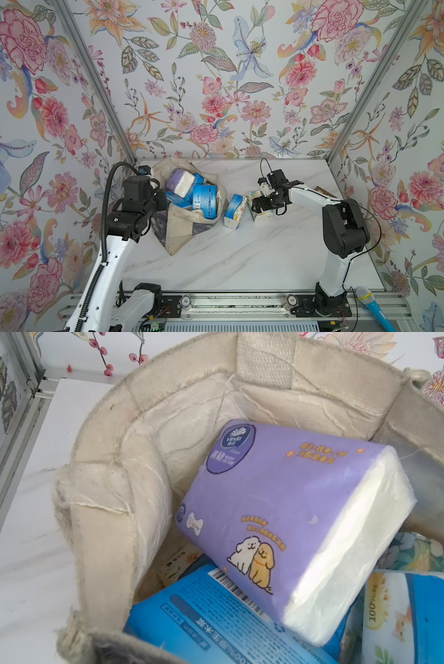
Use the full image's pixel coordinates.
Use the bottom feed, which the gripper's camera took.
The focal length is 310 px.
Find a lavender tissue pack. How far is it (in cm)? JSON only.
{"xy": [282, 507], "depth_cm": 17.3}
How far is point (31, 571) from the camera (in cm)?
38.4
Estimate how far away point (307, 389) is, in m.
0.204
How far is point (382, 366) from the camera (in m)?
0.180
